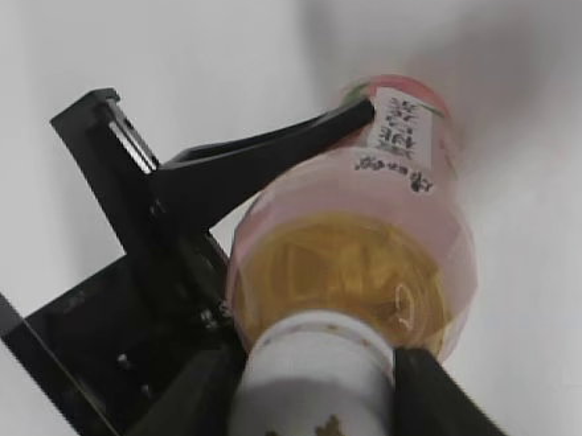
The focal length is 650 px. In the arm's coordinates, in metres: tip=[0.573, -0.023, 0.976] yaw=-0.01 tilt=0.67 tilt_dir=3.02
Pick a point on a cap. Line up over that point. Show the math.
Cap: pixel (311, 420)
Going straight down, the gripper lands at: (314, 398)
Offset right in the image ≈ 0.007 m
Offset up in the image ≈ 0.002 m
Image right, in the arm's axes = (cos(yaw), sin(yaw)) = (cos(-0.01), sin(-0.01)) = (1.000, -0.010)
Image up, in the arm's axes = (-sin(yaw), cos(yaw)) = (0.010, 1.000)
Move = offset right · image right + offset up · image up = 0.007 · (1.000, -0.010) + 0.002 · (0.010, 1.000) = (0.007, 0.002) m
New position = tip + move = (0.573, -0.023) + (0.007, 0.002) = (0.580, -0.021) m
Length of the move = √(0.007² + 0.002²) = 0.007 m
Already lined up (within 0.02 m)? 0.007 < 0.02, so yes
